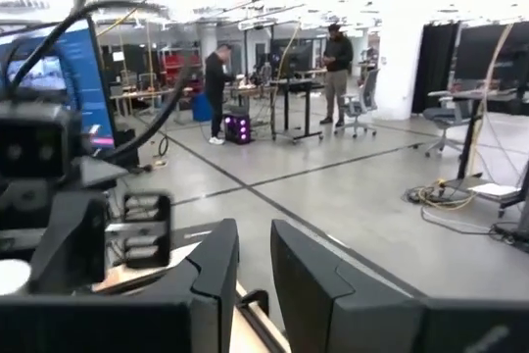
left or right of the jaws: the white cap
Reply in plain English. To reach the white cap, the hand has to go left.
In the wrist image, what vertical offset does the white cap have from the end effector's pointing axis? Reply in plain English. In gripper coordinates, the vertical delta from the gripper's pointing axis to the white cap is 1.2 in down.
